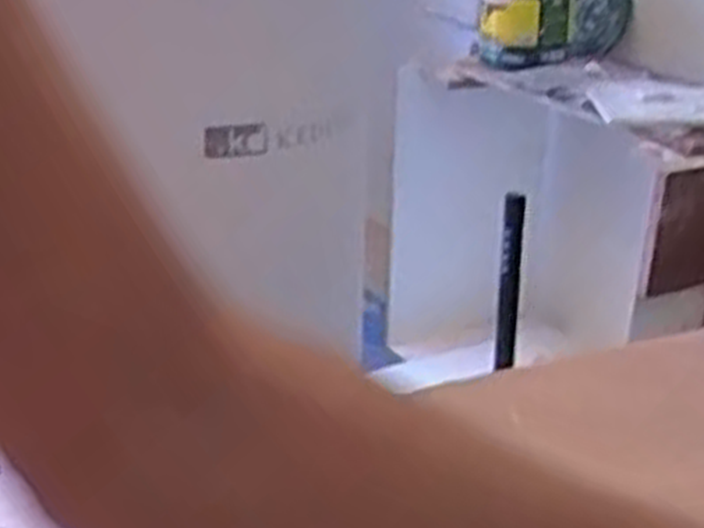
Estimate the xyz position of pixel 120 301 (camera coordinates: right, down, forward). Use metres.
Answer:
(-0.066, 0.011, 0.322)

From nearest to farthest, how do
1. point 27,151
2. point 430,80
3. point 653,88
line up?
point 27,151 < point 653,88 < point 430,80

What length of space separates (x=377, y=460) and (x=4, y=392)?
0.356ft

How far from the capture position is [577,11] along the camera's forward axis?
69.29 inches

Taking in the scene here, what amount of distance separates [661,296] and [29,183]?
3.951 ft

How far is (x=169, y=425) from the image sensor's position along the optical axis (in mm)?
327

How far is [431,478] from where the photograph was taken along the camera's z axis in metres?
0.313

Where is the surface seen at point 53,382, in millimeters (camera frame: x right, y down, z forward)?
(-87, 35, 326)

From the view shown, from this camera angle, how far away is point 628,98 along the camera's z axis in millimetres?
1561

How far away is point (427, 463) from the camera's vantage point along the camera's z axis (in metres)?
0.315

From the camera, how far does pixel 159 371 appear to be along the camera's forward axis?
1.067 feet

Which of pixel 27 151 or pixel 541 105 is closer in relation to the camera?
pixel 27 151

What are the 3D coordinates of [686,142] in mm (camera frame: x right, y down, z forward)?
(424, -154, 1394)

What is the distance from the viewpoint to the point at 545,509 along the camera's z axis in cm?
30.5

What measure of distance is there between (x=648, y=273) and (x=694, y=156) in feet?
0.519

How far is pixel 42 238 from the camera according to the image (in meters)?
0.315

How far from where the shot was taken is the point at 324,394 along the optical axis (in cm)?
32.7

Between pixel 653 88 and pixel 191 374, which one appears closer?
pixel 191 374

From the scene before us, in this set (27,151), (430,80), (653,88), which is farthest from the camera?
(430,80)

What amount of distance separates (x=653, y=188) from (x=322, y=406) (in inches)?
43.43

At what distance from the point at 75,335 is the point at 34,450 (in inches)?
1.53

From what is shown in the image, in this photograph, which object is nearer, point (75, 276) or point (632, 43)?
point (75, 276)

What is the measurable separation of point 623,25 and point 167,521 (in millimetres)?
1543
